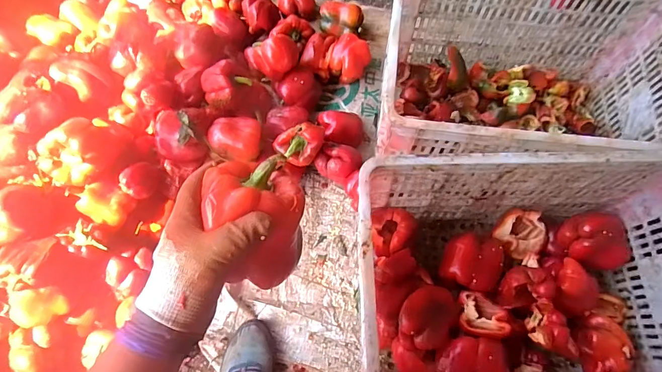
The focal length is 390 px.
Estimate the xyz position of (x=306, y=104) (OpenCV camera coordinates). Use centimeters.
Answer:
(-5.5, -18.4, 87.2)

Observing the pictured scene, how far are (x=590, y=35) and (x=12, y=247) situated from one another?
44.34 inches

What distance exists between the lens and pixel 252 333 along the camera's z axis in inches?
27.91

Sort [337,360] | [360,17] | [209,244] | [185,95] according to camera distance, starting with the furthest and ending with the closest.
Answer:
[360,17] > [185,95] > [337,360] > [209,244]

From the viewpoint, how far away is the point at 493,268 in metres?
0.703

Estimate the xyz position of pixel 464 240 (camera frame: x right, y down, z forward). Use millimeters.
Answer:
(252, 104, 732)

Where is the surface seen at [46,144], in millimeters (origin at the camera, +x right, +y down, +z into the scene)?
(-465, -68, 629)

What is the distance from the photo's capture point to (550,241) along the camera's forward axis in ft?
2.511

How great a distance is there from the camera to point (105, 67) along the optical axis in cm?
77.6

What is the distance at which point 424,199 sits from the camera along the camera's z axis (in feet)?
2.292

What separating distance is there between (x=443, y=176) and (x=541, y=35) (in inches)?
18.04

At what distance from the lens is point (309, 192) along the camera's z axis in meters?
0.845

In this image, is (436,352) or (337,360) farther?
(337,360)

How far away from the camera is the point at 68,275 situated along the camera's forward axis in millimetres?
636

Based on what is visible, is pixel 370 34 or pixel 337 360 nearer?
pixel 337 360

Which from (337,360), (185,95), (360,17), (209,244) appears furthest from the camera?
(360,17)

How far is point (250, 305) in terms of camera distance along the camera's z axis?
75.7 cm

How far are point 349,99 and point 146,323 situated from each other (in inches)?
29.15

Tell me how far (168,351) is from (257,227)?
11.5 centimetres

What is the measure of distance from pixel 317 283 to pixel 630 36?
80.4cm

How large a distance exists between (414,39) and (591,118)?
422 mm

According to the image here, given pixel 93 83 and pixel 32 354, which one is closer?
pixel 32 354

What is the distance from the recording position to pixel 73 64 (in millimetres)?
741
